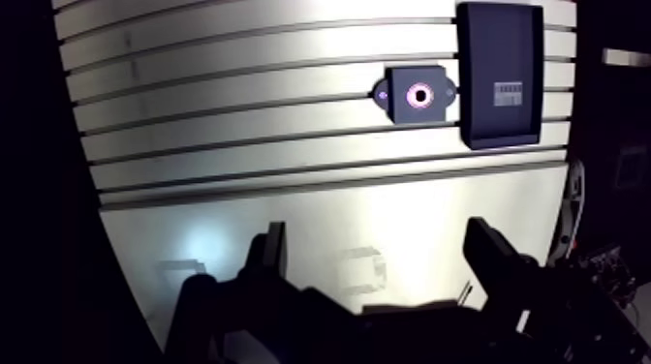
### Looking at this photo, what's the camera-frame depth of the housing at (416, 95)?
Depth: 0.470 m.

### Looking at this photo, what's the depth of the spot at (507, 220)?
Depth: 0.572 m.

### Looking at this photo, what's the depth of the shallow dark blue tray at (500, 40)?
Depth: 0.449 m.

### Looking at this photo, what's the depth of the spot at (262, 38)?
Depth: 0.454 m.

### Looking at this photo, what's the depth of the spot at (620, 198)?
Depth: 1.690 m.

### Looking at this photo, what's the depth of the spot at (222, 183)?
Depth: 0.541 m.

